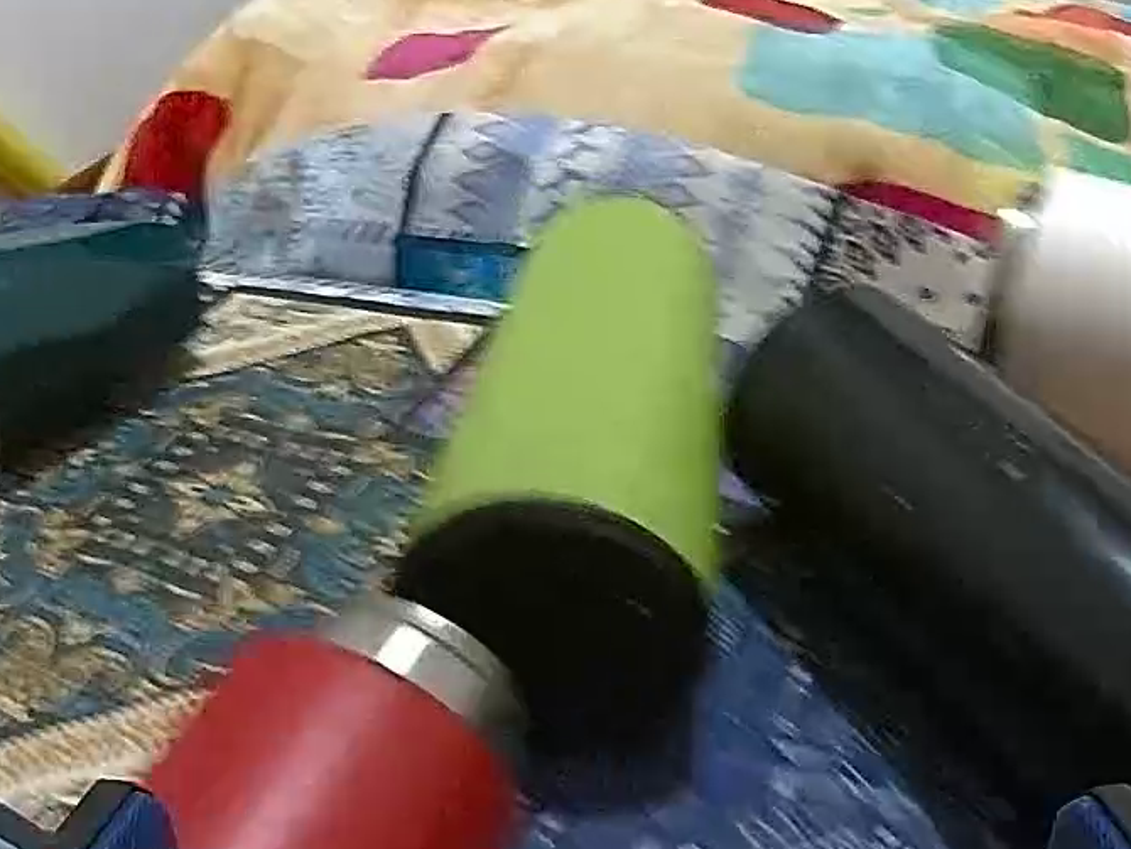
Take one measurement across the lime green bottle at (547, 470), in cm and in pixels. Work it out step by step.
Real span ≈ 5.6 cm
Edges: (448, 436), (717, 529)
Apparent span = √((717 - 448)² + (529 - 436)²) = 285 px
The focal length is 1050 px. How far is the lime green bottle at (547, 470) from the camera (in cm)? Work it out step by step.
Distance = focal length · real span / apparent span = 1050 · 5.6 / 285 = 20.6 cm
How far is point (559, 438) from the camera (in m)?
0.196
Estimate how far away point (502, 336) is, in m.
0.252
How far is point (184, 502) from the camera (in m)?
0.290
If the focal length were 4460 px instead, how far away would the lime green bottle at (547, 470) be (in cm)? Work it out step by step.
Distance = focal length · real span / apparent span = 4460 · 5.6 / 285 = 87.6 cm
